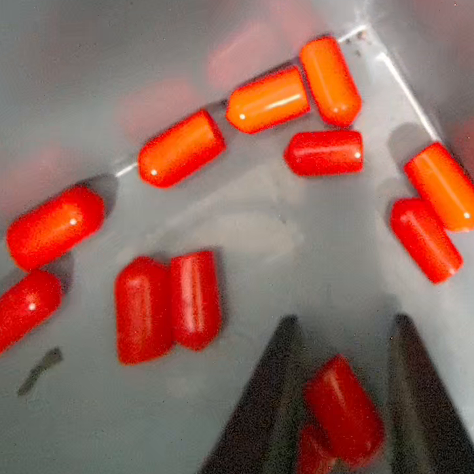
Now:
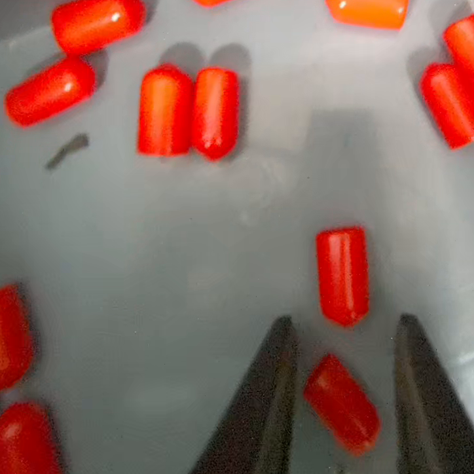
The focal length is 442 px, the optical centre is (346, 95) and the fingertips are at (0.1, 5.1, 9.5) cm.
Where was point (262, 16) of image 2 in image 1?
[223, 185]
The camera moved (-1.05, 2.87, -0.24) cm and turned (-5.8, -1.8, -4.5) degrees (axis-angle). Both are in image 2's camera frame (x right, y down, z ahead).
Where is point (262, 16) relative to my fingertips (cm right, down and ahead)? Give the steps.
Same point in image 1: (223, 185)
Lens distortion: small, but non-square pixels can throw off triangulation
Estimated depth ≈ 11.0 cm
Right of the camera ≈ -2.1 cm
Down from the camera ≈ -1.8 cm
From the fingertips = (right, down, depth) - fingertips = (-2.1, -1.8, 11.0) - (0.1, 5.1, 9.5) = (-2.2, -6.9, 1.5) cm
Between the fingers? no
